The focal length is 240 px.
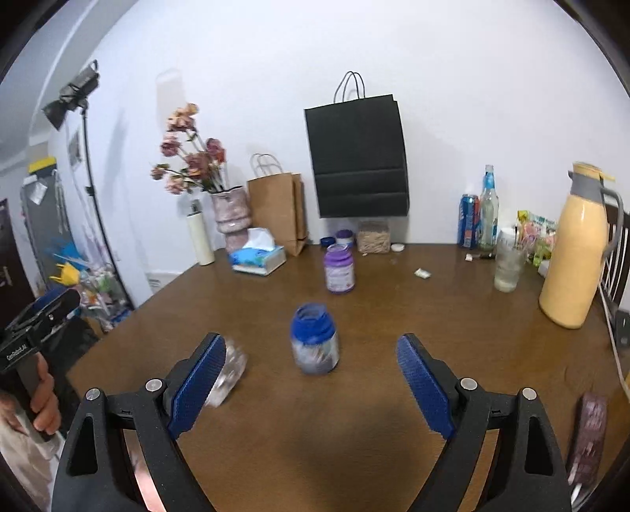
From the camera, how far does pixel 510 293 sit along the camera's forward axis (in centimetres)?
40.8

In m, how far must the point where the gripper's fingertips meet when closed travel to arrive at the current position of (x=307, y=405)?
0.22

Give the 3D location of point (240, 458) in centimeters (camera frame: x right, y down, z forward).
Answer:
(-8.5, 23.2, 21.6)

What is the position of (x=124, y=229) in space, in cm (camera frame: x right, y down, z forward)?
(-120.2, -24.1, 120.1)

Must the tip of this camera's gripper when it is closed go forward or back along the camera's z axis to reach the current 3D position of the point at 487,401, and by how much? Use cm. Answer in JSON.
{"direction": "back", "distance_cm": 7.4}

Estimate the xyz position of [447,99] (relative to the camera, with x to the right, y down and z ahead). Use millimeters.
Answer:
(407, -500, 506)

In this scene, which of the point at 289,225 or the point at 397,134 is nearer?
the point at 397,134

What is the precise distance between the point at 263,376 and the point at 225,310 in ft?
0.77

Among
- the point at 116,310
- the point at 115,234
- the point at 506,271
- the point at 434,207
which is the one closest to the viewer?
the point at 506,271

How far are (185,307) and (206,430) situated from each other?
380mm

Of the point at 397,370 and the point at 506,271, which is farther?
the point at 506,271

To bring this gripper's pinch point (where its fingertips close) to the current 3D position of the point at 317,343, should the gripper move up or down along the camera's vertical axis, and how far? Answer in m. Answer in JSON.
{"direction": "down", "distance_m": 0.064}

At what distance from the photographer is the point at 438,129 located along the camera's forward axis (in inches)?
22.21

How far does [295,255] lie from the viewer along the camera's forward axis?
764 millimetres

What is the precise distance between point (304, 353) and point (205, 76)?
102.2cm

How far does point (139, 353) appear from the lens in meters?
0.40

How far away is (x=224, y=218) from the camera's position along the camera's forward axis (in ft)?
2.57

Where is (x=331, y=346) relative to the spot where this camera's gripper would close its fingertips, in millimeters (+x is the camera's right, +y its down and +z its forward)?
(27, 74, 193)

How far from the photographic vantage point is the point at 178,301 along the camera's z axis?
0.60 meters

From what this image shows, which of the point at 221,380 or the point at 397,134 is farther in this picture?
the point at 397,134

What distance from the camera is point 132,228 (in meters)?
1.16

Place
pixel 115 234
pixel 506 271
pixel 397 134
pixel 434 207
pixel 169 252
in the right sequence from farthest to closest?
pixel 115 234 → pixel 169 252 → pixel 434 207 → pixel 397 134 → pixel 506 271

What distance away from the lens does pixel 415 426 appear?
8.94 inches

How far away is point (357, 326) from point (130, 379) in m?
0.46

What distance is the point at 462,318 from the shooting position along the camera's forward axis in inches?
15.16

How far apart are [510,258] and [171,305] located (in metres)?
0.84

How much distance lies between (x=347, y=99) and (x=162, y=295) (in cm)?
82.5
